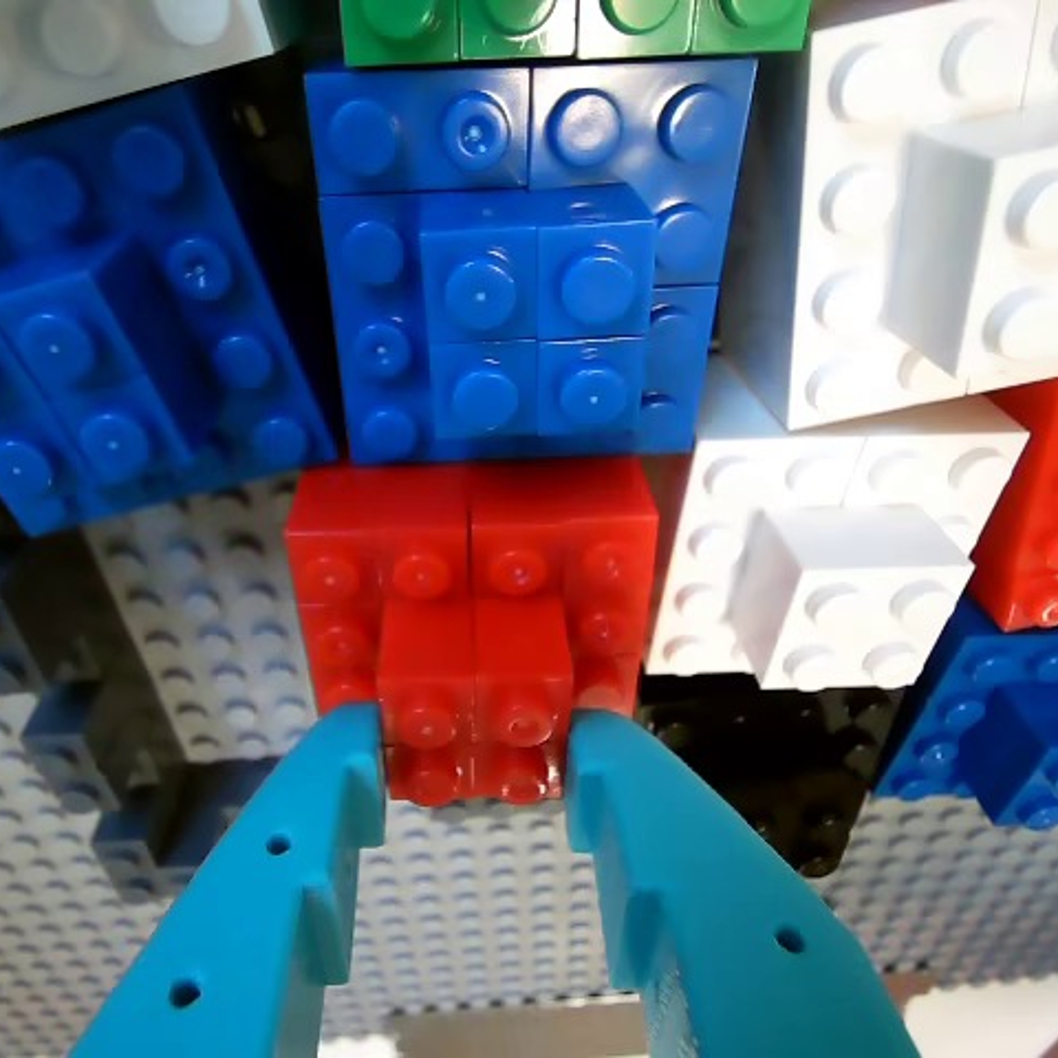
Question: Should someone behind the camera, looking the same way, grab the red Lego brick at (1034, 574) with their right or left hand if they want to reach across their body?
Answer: left

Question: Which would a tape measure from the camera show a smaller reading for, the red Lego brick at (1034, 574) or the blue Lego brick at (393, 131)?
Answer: the blue Lego brick

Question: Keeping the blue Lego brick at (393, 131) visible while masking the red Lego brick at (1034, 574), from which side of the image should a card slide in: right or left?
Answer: right

